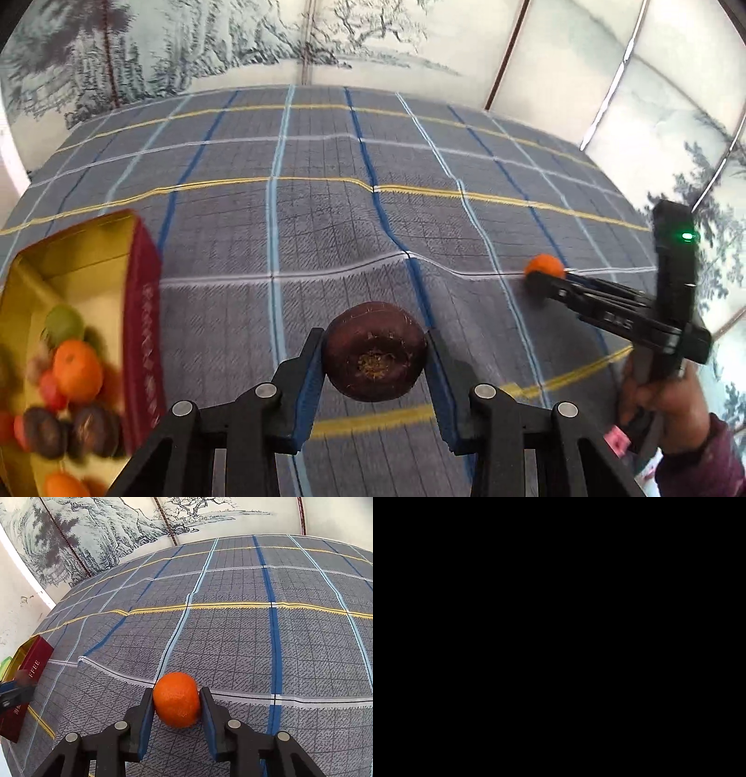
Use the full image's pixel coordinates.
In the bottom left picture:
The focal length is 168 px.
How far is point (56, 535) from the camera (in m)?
0.539
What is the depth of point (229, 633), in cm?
16.0
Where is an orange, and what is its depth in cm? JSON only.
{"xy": [177, 697], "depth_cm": 9.6}
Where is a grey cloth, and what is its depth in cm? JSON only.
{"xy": [260, 642], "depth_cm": 14.0}
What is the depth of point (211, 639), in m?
0.164
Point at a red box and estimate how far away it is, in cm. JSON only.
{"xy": [39, 657], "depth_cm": 26.3}
